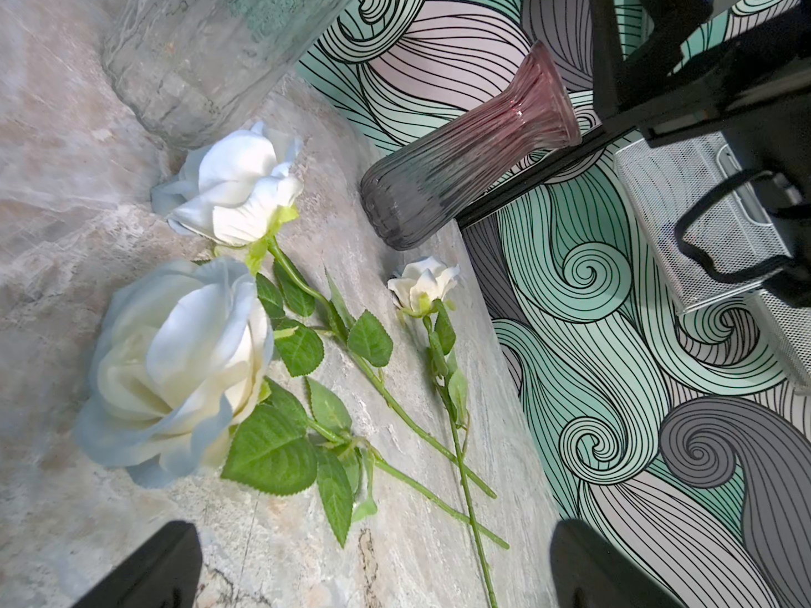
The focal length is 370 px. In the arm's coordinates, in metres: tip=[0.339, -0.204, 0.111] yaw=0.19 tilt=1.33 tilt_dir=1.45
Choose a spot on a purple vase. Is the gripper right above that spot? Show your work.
Purple vase: at (427, 180)
Where the gripper would land: (165, 584)
Gap right in the picture ≈ 0.117 m
Gap up in the picture ≈ 0.351 m
Picture right, in the arm's axes = (cos(yaw), sin(yaw)) = (cos(0.19), sin(0.19)) = (0.982, 0.189)
Picture up, in the arm's axes = (-sin(yaw), cos(yaw)) = (-0.189, 0.982)
Move = gap right × picture right + gap up × picture up = 0.117 × (0.982, 0.189) + 0.351 × (-0.189, 0.982) = (0.049, 0.367) m
New position = tip + move = (0.339, -0.204) + (0.049, 0.367) = (0.388, 0.163) m
Distance to move = √(0.049² + 0.367²) = 0.370 m
Lined up (within 0.02 m)? 0.370 ≥ 0.02, so no
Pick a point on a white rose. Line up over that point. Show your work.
White rose: at (187, 337)
Where the gripper would land: (165, 584)
Gap right in the picture ≈ -0.044 m (as if seen from straight overhead; perspective puts the point's pixel right of the landing spot)
Gap up in the picture ≈ 0.058 m
Picture right, in the arm's axes = (cos(yaw), sin(yaw)) = (cos(0.19), sin(0.19)) = (0.982, 0.189)
Picture up, in the arm's axes = (-sin(yaw), cos(yaw)) = (-0.189, 0.982)
Move = gap right × picture right + gap up × picture up = -0.044 × (0.982, 0.189) + 0.058 × (-0.189, 0.982) = (-0.054, 0.049) m
New position = tip + move = (0.339, -0.204) + (-0.054, 0.049) = (0.285, -0.155) m
Distance to move = √((-0.054)² + 0.049²) = 0.073 m
Lined up already (within 0.02 m)? 0.073 ≥ 0.02, so no
